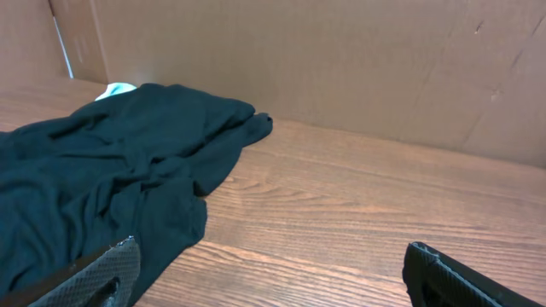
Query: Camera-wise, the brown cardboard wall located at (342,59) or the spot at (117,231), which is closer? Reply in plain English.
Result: The nearer one is the spot at (117,231).
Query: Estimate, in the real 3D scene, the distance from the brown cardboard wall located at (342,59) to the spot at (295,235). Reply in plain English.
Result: 36.0 cm
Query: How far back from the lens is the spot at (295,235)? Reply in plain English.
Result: The camera is 32.6 cm from the spot at (295,235).
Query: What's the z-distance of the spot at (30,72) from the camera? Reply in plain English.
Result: Close to 55.1 cm.
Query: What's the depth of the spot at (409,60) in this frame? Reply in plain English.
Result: Approximately 51.8 cm.
